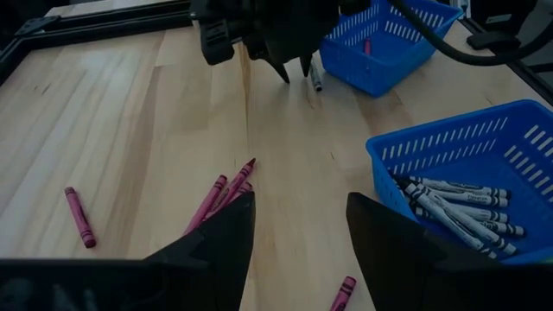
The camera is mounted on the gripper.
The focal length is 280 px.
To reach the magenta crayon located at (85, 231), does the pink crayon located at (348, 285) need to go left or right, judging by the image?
left

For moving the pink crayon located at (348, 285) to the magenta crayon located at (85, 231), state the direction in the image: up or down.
up

